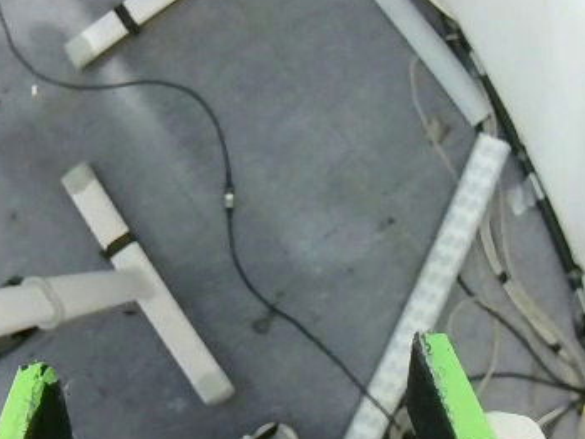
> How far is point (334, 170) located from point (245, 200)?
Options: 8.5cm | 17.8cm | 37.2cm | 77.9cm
17.8cm
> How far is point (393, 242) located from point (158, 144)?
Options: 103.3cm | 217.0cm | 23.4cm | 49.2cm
49.2cm
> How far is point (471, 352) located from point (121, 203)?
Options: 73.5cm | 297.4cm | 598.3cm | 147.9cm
73.5cm
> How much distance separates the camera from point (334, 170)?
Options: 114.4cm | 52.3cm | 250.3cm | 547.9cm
114.4cm
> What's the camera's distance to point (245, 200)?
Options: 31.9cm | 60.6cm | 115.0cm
115.0cm
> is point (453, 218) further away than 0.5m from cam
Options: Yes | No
Yes
